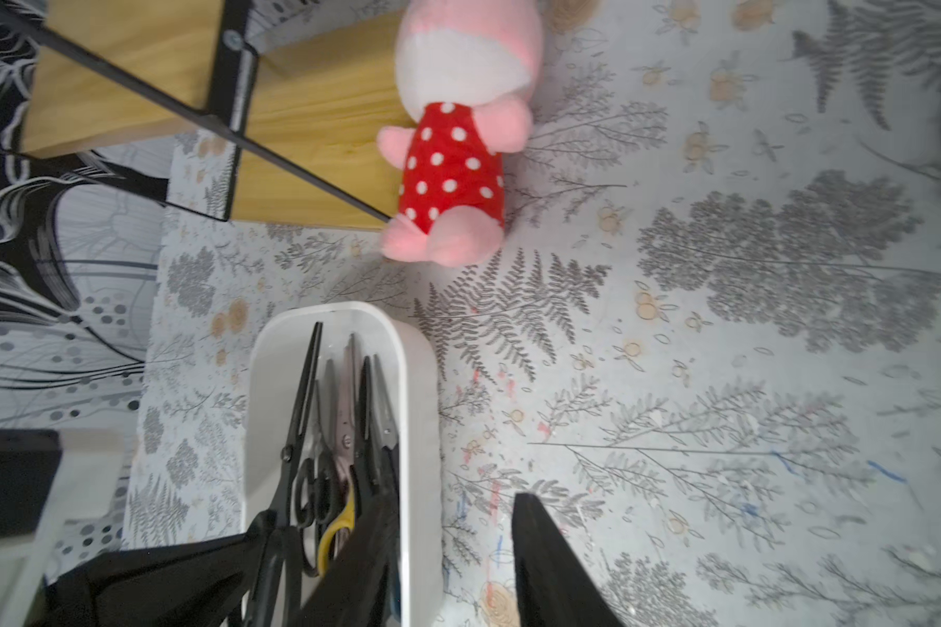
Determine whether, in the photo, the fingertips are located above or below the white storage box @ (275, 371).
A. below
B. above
A.
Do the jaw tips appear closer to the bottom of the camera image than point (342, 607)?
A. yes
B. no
B.
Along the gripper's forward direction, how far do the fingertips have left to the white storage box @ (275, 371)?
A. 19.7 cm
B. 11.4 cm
A.
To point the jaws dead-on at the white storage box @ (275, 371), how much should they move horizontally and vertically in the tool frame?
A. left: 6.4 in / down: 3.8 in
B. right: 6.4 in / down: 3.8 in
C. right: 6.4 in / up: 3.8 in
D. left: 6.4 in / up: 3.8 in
A.
